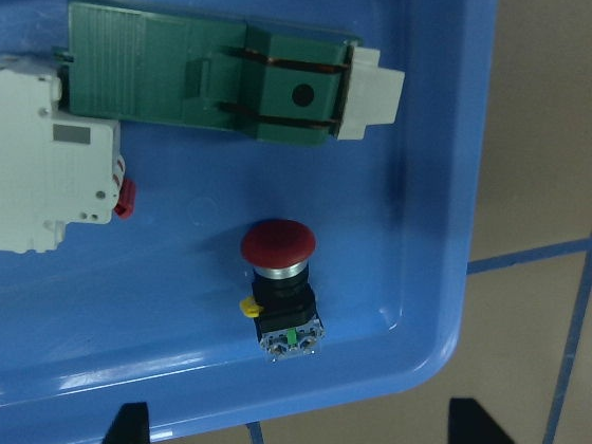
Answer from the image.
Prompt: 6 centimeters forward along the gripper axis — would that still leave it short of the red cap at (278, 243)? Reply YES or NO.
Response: YES

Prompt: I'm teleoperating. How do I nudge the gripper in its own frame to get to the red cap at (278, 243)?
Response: left by 0.2 centimeters / up by 4.4 centimeters / forward by 8.8 centimeters

